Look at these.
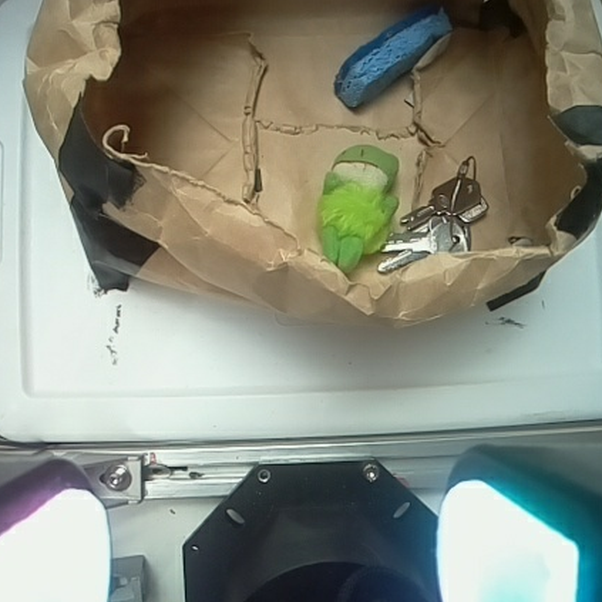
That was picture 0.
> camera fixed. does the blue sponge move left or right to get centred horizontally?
left
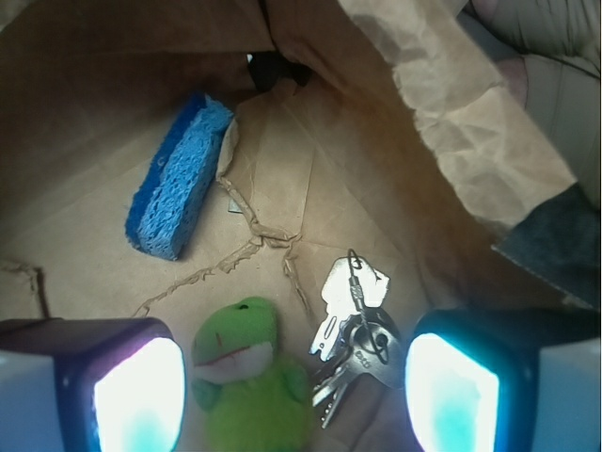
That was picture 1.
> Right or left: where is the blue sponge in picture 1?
left
